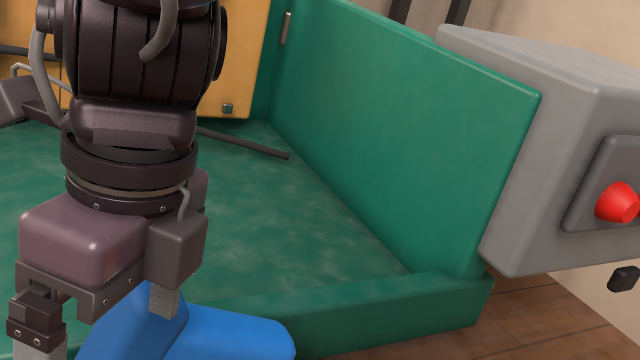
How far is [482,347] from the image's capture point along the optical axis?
2.438 ft

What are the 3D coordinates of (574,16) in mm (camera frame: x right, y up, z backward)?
(1135, 729, -2342)

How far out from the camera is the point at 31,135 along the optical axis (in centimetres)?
90.5

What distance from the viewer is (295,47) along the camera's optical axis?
1.12 metres

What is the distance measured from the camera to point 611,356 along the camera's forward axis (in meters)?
0.80

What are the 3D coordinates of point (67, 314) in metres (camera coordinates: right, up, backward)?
(-0.271, -0.144, -0.563)

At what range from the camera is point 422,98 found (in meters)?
0.78

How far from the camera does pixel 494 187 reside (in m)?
0.66

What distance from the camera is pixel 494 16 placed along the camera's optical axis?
107.11 inches

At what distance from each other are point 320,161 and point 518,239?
0.47 m

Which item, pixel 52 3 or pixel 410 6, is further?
pixel 410 6

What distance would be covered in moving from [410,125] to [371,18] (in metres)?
0.21

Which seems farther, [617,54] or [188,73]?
[617,54]

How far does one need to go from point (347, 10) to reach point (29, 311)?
0.81m

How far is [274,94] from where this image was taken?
1.21 metres

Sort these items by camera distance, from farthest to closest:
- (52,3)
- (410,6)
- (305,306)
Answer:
(410,6), (305,306), (52,3)

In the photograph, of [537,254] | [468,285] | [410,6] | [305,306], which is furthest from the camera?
[410,6]

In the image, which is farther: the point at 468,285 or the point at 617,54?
the point at 617,54

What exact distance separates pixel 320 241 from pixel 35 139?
51.9 centimetres

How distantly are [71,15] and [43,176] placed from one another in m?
0.66

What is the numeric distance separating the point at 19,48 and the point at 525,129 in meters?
0.75

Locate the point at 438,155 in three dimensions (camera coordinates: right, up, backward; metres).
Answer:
(0.169, 0.035, -0.747)

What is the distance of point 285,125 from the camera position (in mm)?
1161
